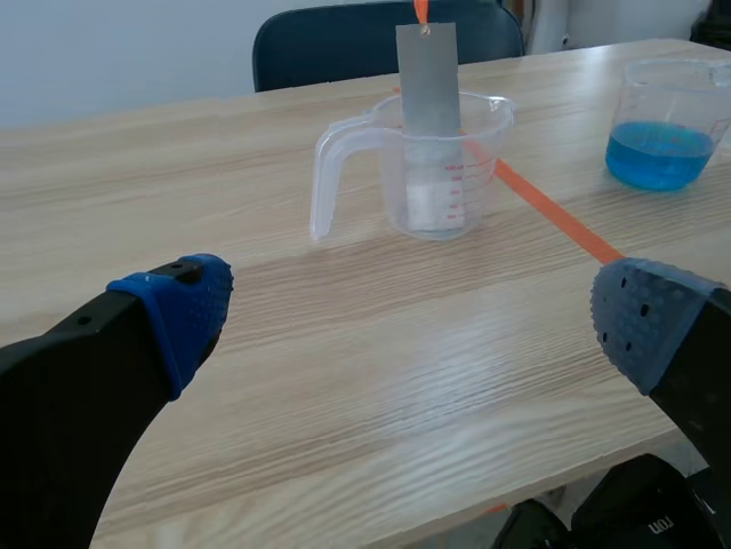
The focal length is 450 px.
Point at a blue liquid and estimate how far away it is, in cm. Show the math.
Location: (651, 154)
Endpoints: (650, 189), (667, 122)
Span in the image = sqrt((667 - 650)^2 + (189 - 122)^2) = 69 px
True span: about 5.7 cm
Distance = focal length * true span / span in the image = 450 * 5.7 / 69 = 37.2 cm
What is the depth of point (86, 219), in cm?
38.1
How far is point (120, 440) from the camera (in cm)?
7.9
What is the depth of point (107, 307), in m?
0.080
